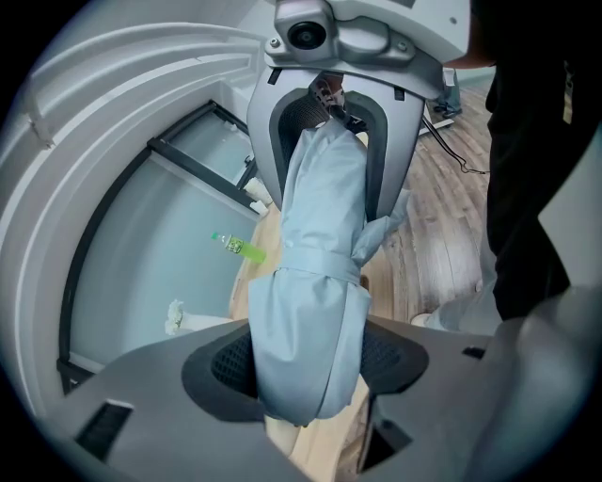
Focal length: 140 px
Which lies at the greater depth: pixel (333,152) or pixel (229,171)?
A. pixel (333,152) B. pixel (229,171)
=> B
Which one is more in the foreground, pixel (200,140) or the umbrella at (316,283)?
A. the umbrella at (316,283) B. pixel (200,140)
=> A
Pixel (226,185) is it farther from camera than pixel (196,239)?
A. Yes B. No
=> A
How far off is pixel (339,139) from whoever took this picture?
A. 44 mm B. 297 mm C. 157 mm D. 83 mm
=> D
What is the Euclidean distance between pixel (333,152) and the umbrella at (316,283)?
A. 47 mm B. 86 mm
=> B
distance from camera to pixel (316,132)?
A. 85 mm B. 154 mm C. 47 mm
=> A
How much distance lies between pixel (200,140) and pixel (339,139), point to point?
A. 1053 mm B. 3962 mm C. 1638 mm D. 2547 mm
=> C
